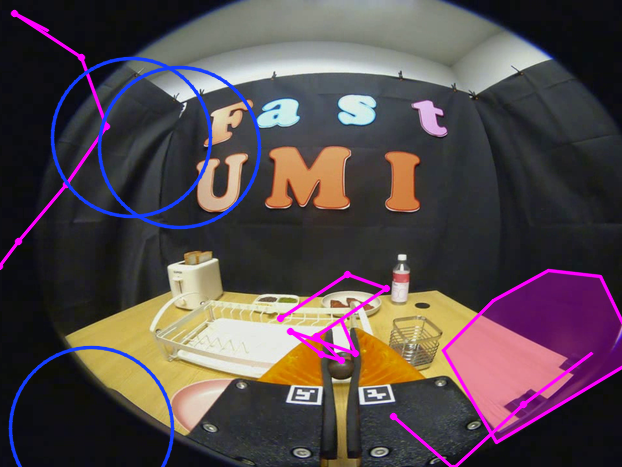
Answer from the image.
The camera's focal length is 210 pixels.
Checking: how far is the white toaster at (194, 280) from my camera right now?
54.4 cm
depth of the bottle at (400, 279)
62.4 cm
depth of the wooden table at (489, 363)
21.5 cm
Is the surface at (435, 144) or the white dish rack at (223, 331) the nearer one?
The white dish rack at (223, 331)
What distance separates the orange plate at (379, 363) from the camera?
8.5 cm
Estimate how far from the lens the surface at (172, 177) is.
89.4 cm
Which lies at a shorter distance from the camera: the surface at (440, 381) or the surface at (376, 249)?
The surface at (440, 381)
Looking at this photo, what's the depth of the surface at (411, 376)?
6.9 cm
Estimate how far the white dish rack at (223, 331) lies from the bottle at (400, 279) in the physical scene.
54.5 cm
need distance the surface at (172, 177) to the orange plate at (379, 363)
118.5 cm
